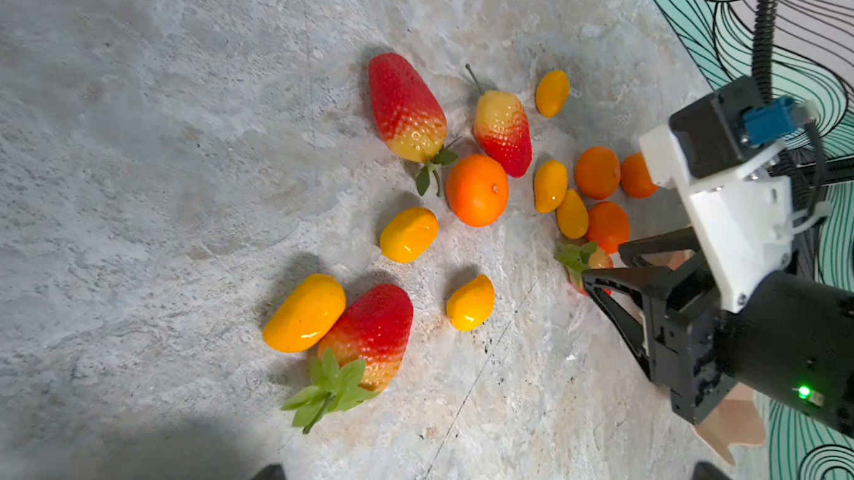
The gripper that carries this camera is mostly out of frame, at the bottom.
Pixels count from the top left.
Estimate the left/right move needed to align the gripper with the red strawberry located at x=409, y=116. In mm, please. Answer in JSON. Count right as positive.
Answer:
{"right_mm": -43}
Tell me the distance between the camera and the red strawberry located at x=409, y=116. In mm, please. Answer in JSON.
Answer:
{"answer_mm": 225}
